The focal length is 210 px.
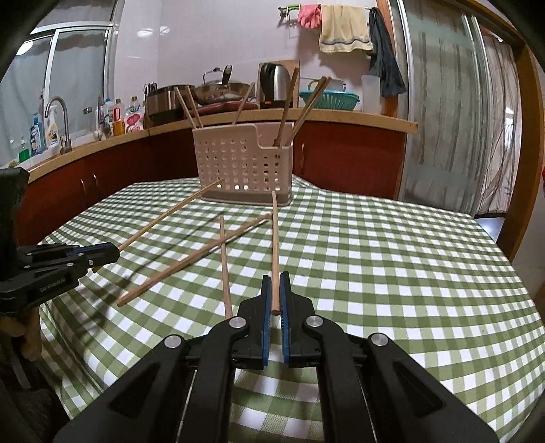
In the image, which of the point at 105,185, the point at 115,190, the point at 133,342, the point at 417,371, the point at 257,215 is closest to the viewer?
the point at 417,371

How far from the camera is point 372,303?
0.579ft

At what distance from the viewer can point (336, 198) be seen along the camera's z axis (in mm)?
406

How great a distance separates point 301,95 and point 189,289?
975 millimetres

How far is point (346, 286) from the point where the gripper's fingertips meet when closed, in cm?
10.3

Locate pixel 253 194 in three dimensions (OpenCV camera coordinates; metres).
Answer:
(-0.036, -0.064, 0.371)

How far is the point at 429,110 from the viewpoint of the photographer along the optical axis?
3.190 feet

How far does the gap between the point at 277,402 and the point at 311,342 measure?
3.16 inches

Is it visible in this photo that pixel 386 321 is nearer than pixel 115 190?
Yes

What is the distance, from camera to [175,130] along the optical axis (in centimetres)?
76.4

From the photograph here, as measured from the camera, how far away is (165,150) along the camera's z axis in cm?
84.6

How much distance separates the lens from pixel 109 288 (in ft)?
0.62

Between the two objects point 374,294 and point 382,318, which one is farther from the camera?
point 374,294

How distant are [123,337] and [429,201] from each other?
1.77 meters

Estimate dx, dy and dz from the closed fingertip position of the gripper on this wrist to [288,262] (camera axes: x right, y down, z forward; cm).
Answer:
(1.5, 0.0, 10.9)

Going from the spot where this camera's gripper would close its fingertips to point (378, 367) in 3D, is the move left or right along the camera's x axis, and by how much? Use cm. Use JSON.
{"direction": "right", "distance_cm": 3.2}

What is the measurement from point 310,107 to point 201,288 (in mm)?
290

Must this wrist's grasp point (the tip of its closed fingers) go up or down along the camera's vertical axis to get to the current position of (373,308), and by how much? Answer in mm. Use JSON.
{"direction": "down", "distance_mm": 37}

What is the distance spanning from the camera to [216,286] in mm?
203

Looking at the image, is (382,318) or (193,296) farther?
(193,296)

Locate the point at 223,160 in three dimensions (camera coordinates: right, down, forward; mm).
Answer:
(-90, -123, 350)

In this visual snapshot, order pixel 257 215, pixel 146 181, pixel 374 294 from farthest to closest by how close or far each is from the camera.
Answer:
pixel 146 181
pixel 257 215
pixel 374 294

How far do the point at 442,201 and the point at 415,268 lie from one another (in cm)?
153.2

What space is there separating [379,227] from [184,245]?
0.961 feet

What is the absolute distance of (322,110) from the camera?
0.56 m

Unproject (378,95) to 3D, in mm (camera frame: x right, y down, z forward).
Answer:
(478, -615, 720)

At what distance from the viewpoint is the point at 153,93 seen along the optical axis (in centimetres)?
80.7
